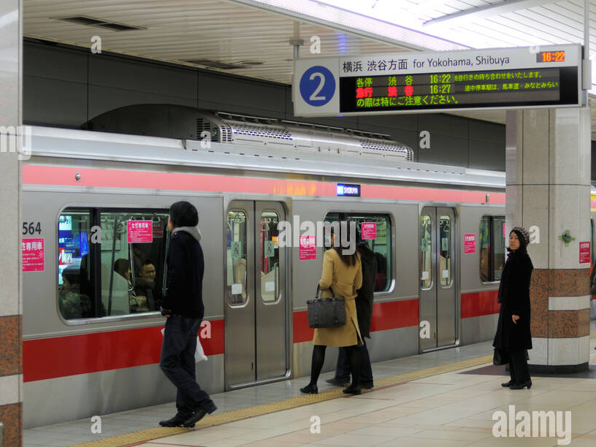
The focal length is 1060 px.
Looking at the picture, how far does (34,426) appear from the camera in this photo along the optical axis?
8522 mm

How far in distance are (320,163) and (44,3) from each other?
4.53 m

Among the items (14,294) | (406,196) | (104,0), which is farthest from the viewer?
(406,196)

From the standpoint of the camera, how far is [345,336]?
10.6m

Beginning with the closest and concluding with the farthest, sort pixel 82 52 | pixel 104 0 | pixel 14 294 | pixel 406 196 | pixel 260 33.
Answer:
pixel 14 294
pixel 104 0
pixel 260 33
pixel 82 52
pixel 406 196

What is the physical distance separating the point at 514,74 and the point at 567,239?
347 centimetres

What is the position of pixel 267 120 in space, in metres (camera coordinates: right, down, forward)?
(-0.33, -1.13, 11.67)

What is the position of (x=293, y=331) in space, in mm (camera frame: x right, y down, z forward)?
(-44, 1192, 11587)

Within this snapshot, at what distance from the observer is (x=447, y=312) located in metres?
14.8

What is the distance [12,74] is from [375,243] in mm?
8008

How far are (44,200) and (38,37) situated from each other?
2404mm

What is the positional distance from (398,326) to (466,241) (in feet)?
7.27

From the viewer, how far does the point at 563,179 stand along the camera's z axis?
38.3ft

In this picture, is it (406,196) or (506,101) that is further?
(406,196)

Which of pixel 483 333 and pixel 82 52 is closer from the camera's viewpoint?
pixel 82 52

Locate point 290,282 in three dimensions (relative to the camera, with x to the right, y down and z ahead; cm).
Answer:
(-8, 64, 1149)

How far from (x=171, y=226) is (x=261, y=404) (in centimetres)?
218

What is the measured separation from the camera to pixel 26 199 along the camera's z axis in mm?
8359

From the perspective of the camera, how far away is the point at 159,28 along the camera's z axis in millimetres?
9402

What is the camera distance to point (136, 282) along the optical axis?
9.48 metres

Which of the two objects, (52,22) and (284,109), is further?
(284,109)

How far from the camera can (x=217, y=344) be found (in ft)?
34.6

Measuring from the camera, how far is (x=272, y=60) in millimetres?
11342
